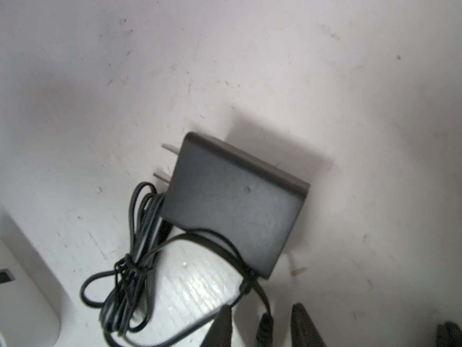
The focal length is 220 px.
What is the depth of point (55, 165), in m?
0.124
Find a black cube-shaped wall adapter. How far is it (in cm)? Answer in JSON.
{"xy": [229, 194], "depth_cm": 8.4}
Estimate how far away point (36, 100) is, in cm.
13.0
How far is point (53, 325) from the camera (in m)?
0.114
